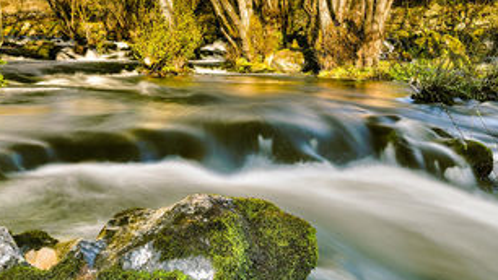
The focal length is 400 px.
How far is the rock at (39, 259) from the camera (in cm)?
230.5
